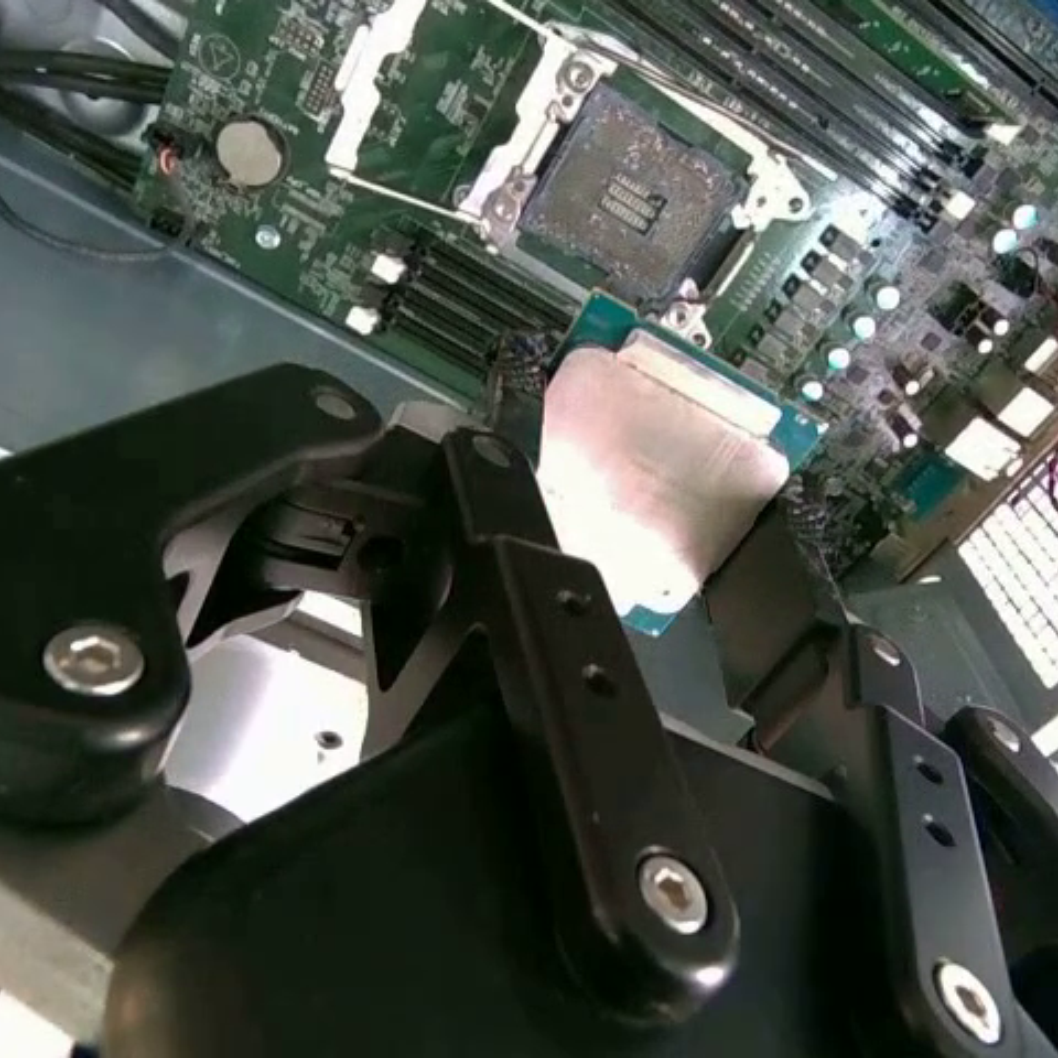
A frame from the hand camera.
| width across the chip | 0.058 m |
